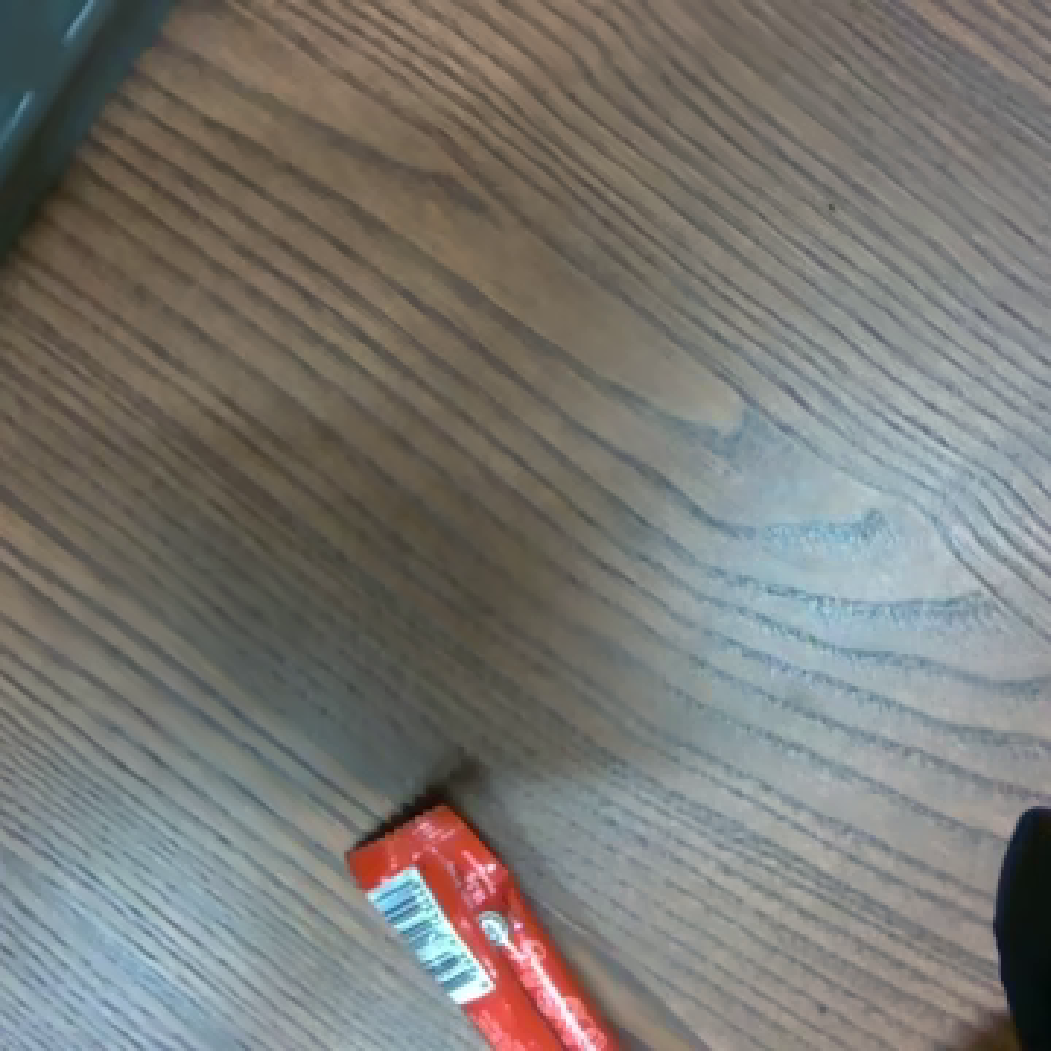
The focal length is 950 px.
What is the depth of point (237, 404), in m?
0.218
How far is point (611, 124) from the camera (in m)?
0.209
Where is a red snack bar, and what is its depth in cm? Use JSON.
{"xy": [430, 871], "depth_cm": 21.5}
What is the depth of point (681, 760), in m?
0.220
